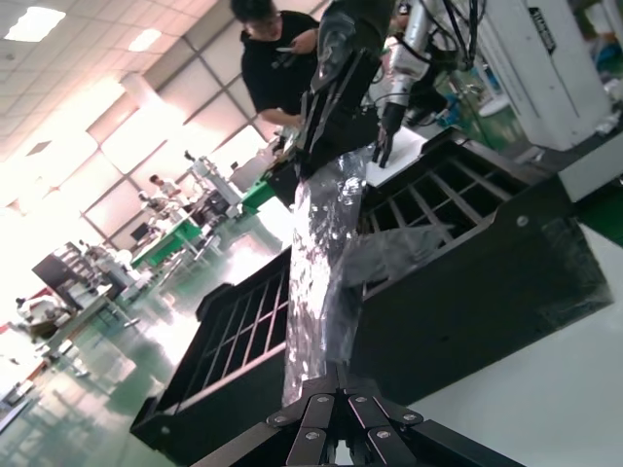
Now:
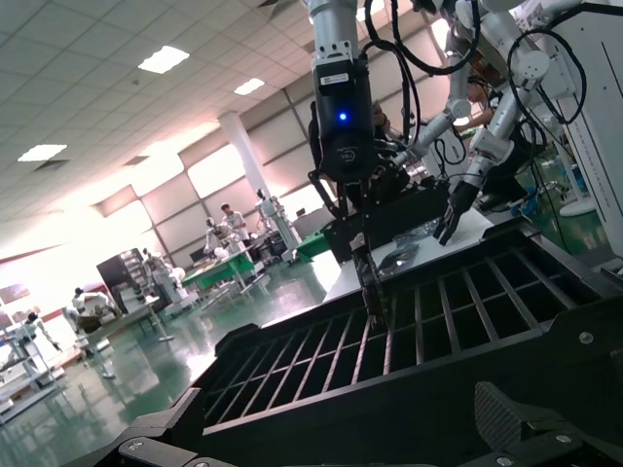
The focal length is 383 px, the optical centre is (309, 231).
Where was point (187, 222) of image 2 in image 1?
[117, 202]
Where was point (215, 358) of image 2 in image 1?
[199, 323]
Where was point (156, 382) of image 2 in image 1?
[133, 367]
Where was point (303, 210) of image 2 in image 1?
[236, 163]
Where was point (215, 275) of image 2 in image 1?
[164, 249]
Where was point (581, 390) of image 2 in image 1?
[524, 263]
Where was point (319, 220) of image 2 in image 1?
[255, 169]
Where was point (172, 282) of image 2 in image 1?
[121, 266]
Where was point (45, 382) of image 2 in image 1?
[15, 399]
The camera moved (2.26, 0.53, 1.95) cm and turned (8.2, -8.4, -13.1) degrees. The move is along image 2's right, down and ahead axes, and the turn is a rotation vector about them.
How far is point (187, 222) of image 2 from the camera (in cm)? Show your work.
In image 1: (117, 202)
Lens distortion: small
Corrected for the turn = (117, 202) rotated by (-8.2, 8.4, 13.1) degrees = (188, 223)
Shift in x = 188 - 187 = 1 px, too small to triangulate
Depth by eye ≈ 794.5 cm
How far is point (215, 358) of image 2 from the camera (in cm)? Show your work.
In image 1: (199, 323)
Lens distortion: small
Corrected for the turn = (199, 323) rotated by (-8.2, 8.4, 13.1) degrees = (230, 357)
Shift in x = 230 - 215 = 15 px
Pixels from centre = 230 - 309 = -79 px
Depth = (focal length × move right - pixels from centre × move ahead) / shift = (383 × 2.26 - (-79) × 1.95) / 15 = (865.58 - (-154.05)) / 15 = 1019.63 / 15 = 68.0 cm
